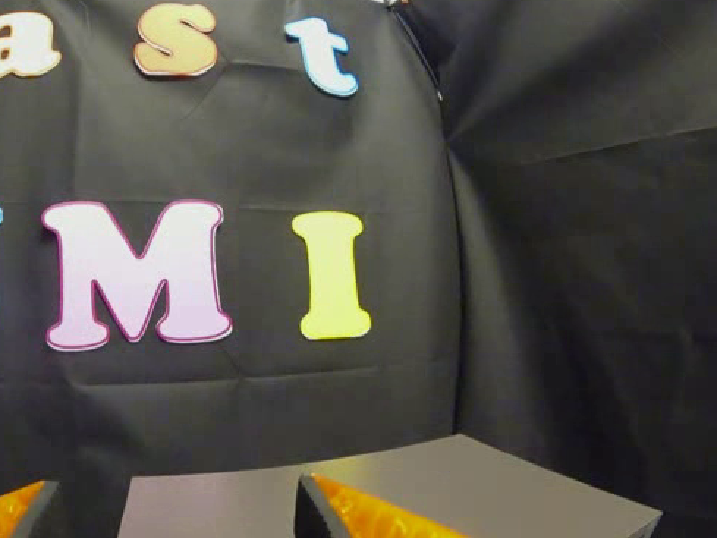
[INFO] camera-nearest of pixel (x=299, y=428) and pixel (x=59, y=395): Pixel (x=59, y=395)
[INFO] est. distance pixel (x=299, y=428) to pixel (x=235, y=38): 105.8 cm
[INFO] pixel (x=475, y=49) depth: 107.2 cm
[INFO] pixel (x=84, y=166) distance from lens: 82.9 cm
